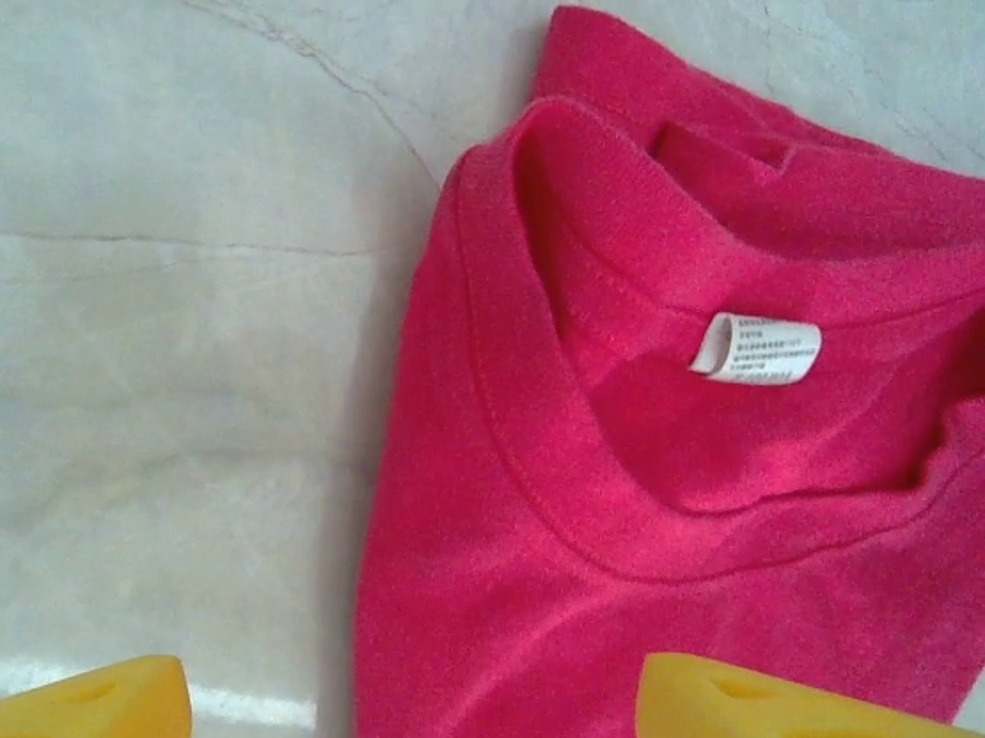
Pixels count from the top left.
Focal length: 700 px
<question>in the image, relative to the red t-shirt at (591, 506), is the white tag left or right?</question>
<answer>right</answer>
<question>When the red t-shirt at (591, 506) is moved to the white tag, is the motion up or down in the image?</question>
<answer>up</answer>
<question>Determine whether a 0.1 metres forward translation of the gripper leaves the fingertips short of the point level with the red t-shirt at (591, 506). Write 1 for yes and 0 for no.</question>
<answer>0</answer>
